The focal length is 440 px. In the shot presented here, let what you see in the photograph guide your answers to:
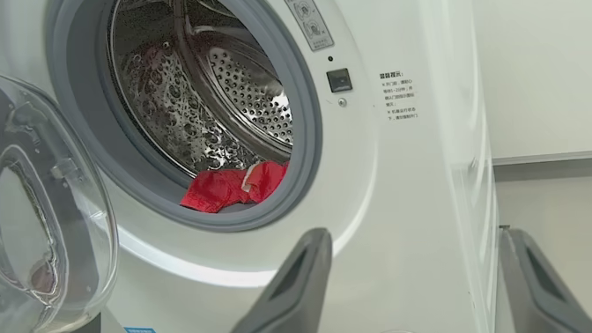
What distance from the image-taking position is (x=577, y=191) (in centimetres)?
76.7

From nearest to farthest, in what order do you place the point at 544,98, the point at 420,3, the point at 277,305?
the point at 277,305, the point at 420,3, the point at 544,98

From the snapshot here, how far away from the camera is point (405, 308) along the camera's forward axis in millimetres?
443

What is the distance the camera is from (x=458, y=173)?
1.237 ft

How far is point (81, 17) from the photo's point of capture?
0.46m

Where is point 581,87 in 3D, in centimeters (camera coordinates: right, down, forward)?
(52.0, -15.1, 71.8)

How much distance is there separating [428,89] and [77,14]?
32.6 centimetres

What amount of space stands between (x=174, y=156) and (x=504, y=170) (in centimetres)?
70.2

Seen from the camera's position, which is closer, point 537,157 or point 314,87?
point 314,87

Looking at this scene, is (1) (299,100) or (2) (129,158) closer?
(1) (299,100)

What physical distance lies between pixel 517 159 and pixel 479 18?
11.55 inches

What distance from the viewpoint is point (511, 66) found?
2.457ft

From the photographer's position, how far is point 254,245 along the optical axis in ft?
1.68

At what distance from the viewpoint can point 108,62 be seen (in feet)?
1.73

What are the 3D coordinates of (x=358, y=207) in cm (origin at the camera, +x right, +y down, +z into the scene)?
(6.1, 4.0, 42.5)

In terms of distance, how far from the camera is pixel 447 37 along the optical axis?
38.9 centimetres

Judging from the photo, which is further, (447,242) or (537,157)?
(537,157)

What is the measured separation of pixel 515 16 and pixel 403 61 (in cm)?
51.5

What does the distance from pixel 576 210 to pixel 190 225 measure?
658 millimetres

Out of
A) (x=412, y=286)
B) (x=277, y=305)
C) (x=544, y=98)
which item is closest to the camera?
(x=277, y=305)

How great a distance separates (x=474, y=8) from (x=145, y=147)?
57.2 centimetres

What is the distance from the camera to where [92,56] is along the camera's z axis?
1.645 ft

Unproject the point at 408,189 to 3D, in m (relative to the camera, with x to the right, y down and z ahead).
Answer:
(0.099, 0.020, 0.376)
